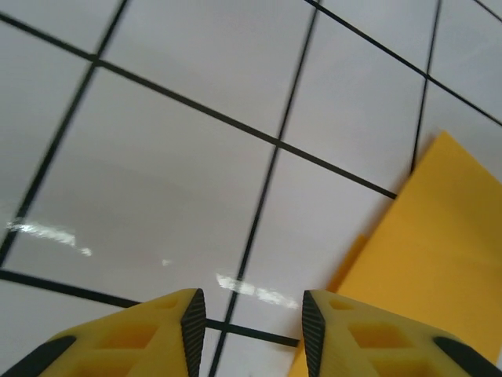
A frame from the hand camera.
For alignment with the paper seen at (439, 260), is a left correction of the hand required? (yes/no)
no
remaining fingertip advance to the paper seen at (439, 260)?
9.8 centimetres
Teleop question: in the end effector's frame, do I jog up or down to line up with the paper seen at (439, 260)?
down
